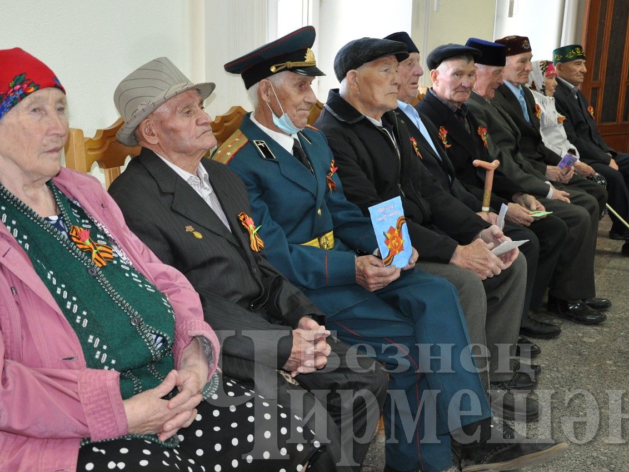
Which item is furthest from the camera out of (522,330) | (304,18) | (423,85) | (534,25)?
(534,25)

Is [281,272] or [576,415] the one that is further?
[576,415]

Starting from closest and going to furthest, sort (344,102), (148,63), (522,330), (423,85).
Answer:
(148,63) → (344,102) → (522,330) → (423,85)

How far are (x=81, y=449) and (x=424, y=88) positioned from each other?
11.1 feet

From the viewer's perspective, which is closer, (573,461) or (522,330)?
(573,461)

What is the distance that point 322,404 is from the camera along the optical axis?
1.83 meters

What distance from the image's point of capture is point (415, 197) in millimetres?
2855

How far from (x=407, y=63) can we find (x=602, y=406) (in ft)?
5.94

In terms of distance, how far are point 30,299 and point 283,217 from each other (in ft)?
3.43

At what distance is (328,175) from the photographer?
2414 millimetres

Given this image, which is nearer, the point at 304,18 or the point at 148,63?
the point at 148,63

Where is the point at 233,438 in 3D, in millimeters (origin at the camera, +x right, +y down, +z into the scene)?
(-180, 452, 1454)

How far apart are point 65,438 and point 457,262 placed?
1.67m

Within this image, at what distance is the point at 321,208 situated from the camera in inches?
91.1

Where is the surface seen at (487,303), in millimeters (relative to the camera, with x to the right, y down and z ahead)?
(712, 277, 2719)

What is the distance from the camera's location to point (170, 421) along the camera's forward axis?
138 centimetres

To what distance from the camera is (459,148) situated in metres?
3.44

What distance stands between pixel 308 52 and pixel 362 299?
0.88 meters

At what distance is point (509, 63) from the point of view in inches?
170

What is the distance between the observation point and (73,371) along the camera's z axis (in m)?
1.28

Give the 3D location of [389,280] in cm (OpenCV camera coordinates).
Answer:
(25, 15, 218)

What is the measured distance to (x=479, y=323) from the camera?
7.87 ft

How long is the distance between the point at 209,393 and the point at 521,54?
11.5 feet
